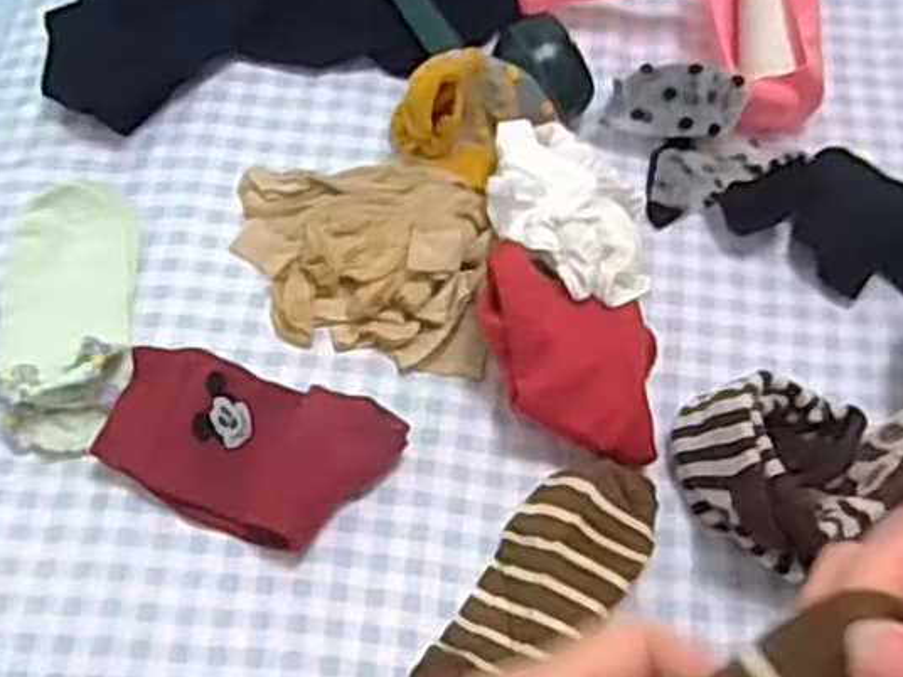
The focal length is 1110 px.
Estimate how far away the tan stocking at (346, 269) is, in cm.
64.8
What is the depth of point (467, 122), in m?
0.65
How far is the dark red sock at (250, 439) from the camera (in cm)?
59.1
